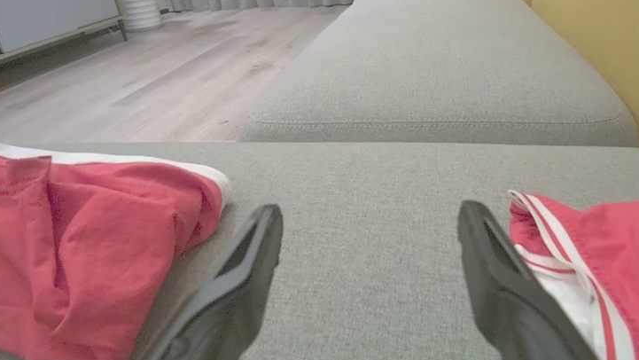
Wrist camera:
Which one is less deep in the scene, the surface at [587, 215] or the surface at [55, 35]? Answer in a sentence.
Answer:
That would be the surface at [587, 215].
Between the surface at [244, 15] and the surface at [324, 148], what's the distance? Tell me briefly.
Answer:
Approximately 3354 mm.
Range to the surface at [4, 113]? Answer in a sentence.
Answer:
That's 1916 mm.
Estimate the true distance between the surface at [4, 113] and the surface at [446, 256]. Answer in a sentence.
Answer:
The distance is about 2180 mm.
